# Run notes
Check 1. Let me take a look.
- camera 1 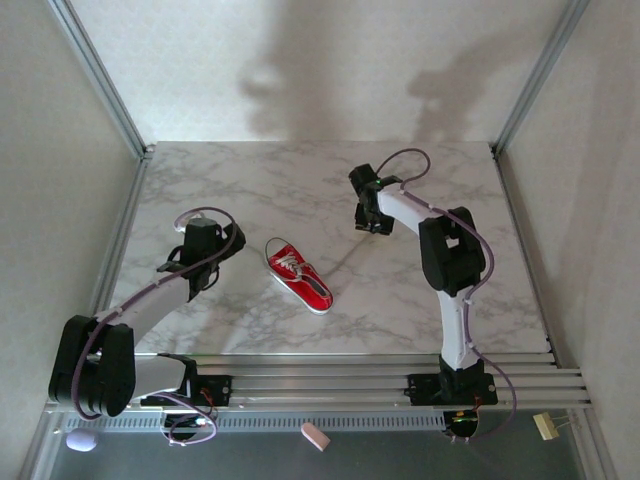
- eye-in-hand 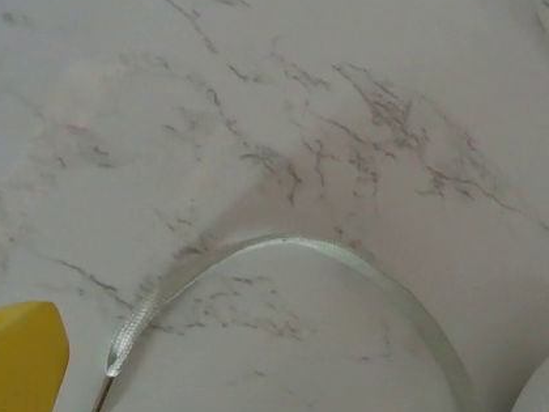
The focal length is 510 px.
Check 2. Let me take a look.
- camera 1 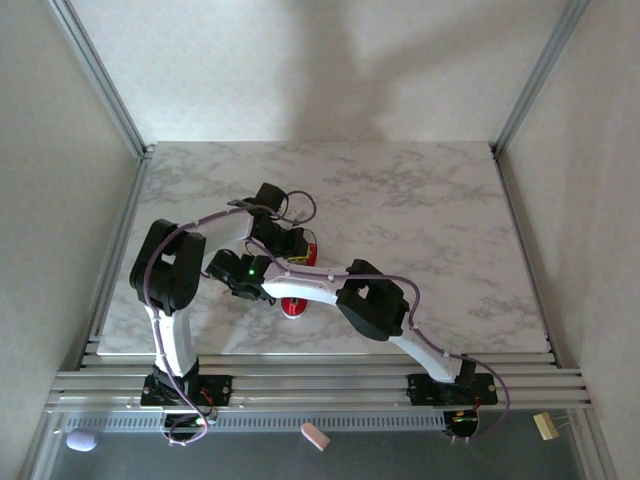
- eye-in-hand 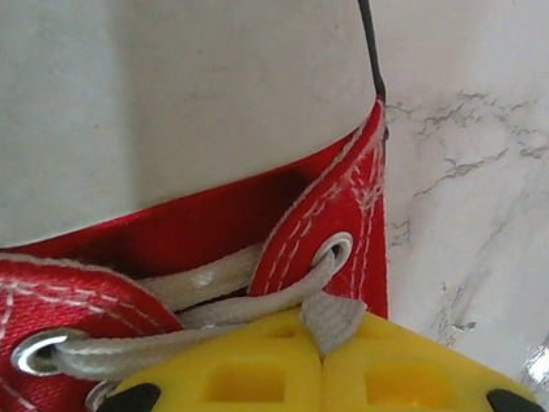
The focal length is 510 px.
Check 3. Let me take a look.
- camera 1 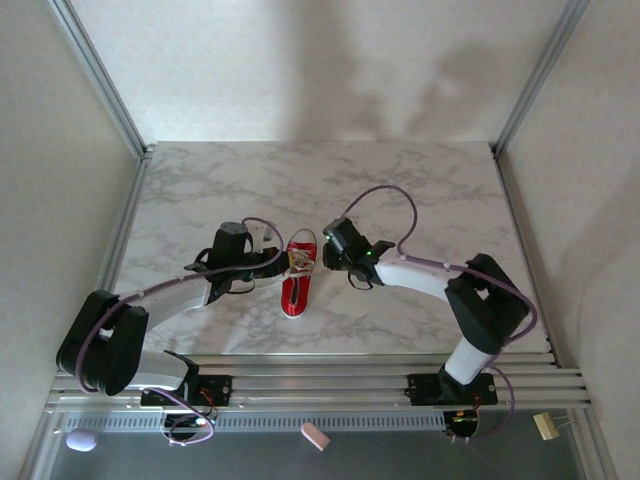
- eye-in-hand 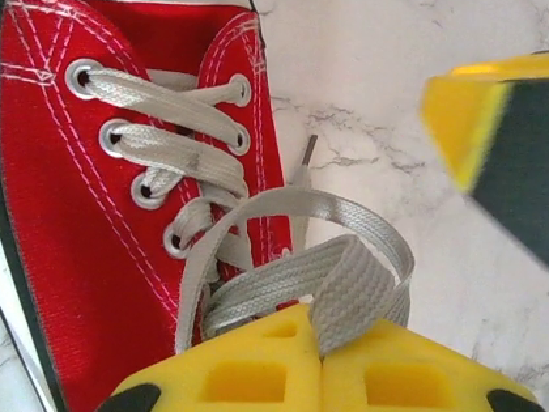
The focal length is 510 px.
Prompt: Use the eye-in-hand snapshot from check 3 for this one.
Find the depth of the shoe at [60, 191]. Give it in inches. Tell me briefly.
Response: The depth is 5.1 in.

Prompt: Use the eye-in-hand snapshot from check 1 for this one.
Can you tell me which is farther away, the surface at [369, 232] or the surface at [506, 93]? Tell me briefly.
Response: That would be the surface at [506, 93].

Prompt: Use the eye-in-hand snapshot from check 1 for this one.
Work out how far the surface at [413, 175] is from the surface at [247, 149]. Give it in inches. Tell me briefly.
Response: My estimate is 2.7 in.

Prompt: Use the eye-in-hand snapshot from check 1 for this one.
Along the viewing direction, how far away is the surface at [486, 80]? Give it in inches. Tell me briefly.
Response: Depth: 8.9 in.

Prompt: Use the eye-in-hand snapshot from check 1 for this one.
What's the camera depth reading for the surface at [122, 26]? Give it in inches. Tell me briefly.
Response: 7.2 in from the camera.

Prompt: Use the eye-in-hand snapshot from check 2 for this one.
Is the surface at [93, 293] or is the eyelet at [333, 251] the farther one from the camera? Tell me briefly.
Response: It would be the eyelet at [333, 251].

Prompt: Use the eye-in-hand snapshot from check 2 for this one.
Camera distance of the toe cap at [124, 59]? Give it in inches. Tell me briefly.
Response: Looks like 2.1 in.

